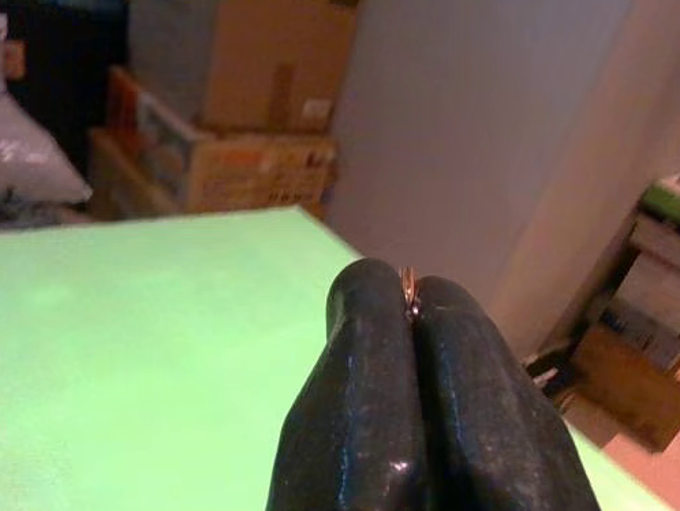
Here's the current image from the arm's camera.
Give an estimate of the distance between the spot at (519,260) and the spot at (269,4). Give it in m. Number only.

0.584

Distance of the spot at (186,294) from the lens, in m? Number only.

0.424

So how far away from us is the spot at (269,4) in this picture, in m? Number only.

0.896

How far is the spot at (74,462) located from the spot at (186,294), in m? Number only.

0.162

How much distance separates the camera from the spot at (520,283), in m? Number only.

0.969

How far do you reckon the spot at (578,131) is from the spot at (679,44), in m? Number only.

0.251

depth from camera for the spot at (578,131)
Give it in m. Number only.

0.827

